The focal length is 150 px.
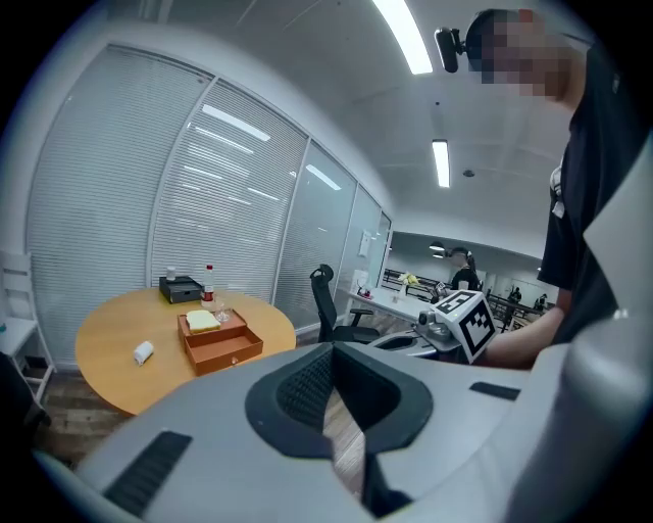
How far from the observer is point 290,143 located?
50.78 inches

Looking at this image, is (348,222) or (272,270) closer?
(272,270)

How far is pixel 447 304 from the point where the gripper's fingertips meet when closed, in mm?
176

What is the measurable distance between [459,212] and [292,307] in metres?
3.921

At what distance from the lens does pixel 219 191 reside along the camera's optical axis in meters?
0.968

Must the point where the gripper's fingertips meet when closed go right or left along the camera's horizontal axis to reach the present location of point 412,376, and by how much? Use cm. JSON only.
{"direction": "right", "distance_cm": 3.0}

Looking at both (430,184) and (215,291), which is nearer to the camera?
(215,291)

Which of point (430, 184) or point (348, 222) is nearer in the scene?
point (348, 222)

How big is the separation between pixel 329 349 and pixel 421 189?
422.9 centimetres

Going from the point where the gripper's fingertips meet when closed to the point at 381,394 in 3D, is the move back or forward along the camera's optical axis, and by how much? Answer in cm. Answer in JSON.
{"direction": "back", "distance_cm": 5.1}

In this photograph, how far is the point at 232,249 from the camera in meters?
1.143

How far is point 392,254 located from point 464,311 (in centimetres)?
458.7

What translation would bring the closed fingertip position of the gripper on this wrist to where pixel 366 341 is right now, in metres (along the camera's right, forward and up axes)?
(0.246, 0.861, -0.481)

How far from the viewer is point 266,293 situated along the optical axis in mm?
1472

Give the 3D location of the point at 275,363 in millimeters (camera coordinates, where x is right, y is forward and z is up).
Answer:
(-31, 76, -57)

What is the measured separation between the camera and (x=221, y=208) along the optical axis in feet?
3.323

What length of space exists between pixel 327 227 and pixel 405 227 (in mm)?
2535

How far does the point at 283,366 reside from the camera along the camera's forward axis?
73mm

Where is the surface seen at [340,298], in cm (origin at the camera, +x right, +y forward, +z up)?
(17.8, 254.5, -59.2)

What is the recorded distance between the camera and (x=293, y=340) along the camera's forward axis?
24.98 inches

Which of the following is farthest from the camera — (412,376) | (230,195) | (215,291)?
(230,195)

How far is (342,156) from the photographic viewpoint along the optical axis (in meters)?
1.871

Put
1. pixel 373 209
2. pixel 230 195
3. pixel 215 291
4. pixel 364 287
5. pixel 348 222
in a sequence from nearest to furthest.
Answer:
pixel 215 291
pixel 230 195
pixel 364 287
pixel 348 222
pixel 373 209

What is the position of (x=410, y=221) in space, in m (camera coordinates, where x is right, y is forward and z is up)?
(1.997, 3.461, 1.054)

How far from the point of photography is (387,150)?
2.353 metres

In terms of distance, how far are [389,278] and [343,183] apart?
317.5 centimetres

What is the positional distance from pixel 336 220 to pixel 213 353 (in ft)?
6.382
